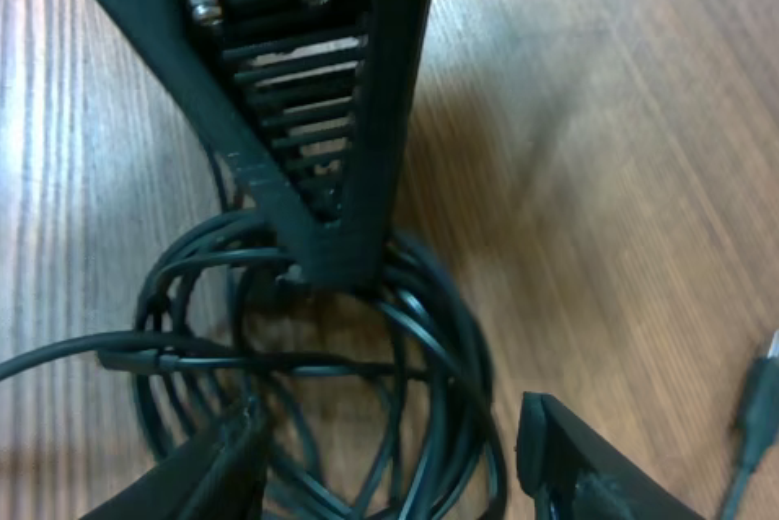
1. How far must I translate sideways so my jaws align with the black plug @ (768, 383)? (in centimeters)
right 12.4cm
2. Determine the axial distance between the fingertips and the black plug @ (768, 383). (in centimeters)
approximately 6.9cm
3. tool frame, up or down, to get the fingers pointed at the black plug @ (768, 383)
down
